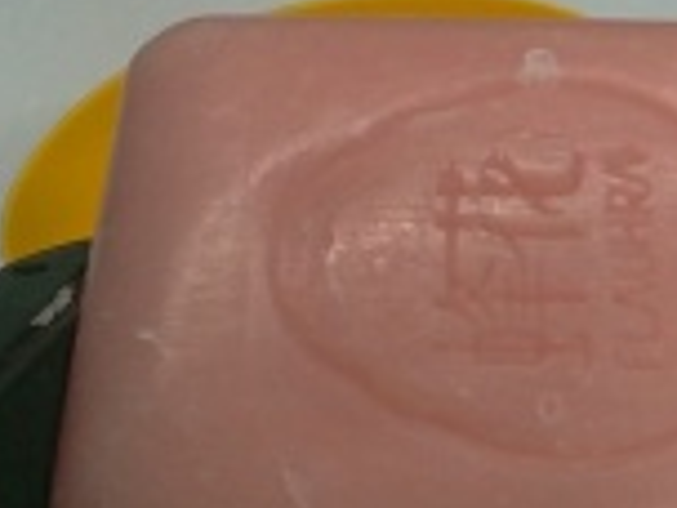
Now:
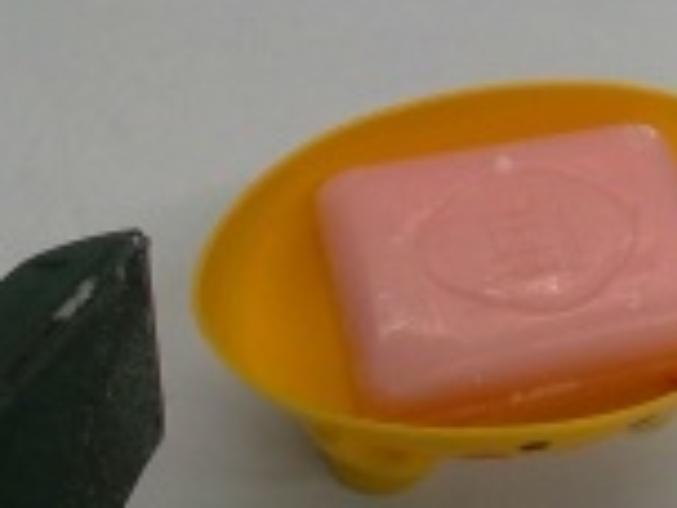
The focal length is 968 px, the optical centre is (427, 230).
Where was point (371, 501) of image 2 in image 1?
hidden
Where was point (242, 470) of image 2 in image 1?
hidden
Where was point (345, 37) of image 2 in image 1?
out of view
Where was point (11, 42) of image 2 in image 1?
out of view
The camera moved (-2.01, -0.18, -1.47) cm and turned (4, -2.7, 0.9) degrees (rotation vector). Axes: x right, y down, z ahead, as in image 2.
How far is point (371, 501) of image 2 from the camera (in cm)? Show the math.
Match in image 1: hidden, so can't triangulate
Estimated depth ≈ 21.4 cm
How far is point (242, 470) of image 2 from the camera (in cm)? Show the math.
Match in image 1: hidden, so can't triangulate
Estimated depth ≈ 21.5 cm
